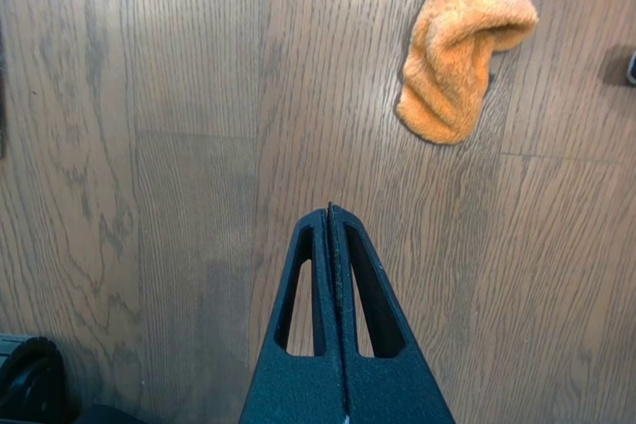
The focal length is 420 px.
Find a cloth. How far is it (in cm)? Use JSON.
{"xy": [465, 28], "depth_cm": 33.9}
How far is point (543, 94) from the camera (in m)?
0.41
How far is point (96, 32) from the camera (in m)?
0.42
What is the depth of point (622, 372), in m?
0.49
